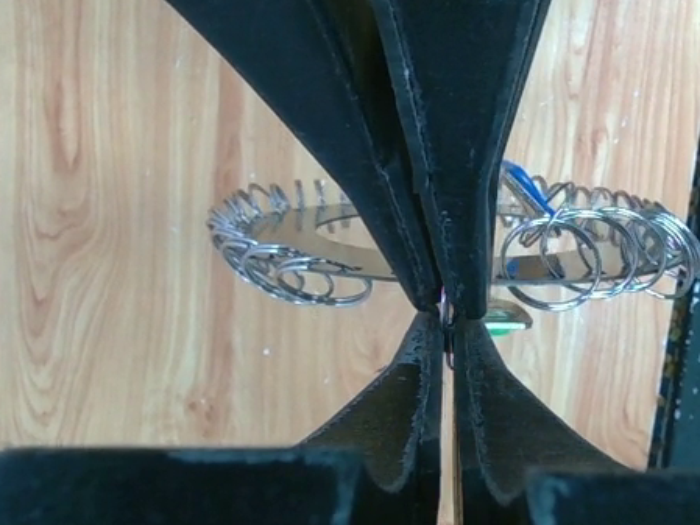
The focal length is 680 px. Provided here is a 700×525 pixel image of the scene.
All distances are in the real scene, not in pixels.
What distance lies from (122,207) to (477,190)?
0.353 metres

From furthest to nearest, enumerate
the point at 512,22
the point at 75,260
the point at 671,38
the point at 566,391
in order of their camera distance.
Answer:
the point at 75,260
the point at 566,391
the point at 671,38
the point at 512,22

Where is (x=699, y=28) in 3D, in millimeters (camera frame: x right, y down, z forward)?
(193, -130, 344)

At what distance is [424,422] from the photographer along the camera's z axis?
0.288 feet

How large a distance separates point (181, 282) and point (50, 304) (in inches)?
3.22

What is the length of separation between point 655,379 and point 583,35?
206mm

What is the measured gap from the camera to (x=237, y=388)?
42.6 cm

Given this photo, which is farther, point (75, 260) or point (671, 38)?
point (75, 260)

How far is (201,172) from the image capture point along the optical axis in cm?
40.5

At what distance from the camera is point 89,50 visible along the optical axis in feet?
1.322

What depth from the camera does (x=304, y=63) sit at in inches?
3.18

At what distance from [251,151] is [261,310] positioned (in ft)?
0.306

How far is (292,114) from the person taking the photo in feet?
0.291

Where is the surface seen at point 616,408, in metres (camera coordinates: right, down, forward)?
(0.161, 0.089, 0.390)

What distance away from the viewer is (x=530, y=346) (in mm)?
391

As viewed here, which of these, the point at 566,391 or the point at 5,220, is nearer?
the point at 566,391

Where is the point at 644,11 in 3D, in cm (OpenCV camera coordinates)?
(16.2, -13.9, 34.8)

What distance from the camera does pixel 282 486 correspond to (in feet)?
0.112

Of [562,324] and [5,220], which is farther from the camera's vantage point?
[5,220]

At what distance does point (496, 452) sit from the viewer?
0.248 feet

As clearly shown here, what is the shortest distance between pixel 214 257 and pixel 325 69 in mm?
340

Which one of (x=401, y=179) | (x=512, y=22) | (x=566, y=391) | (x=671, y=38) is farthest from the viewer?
(x=566, y=391)

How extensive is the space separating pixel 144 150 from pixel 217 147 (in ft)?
0.140
